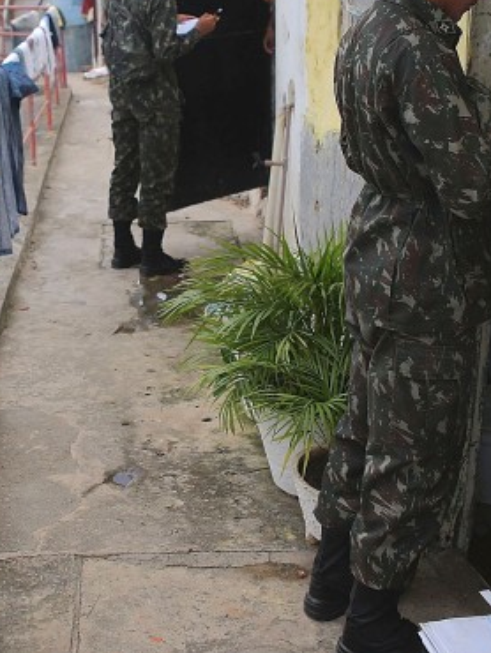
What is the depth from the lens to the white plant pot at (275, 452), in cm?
400.4
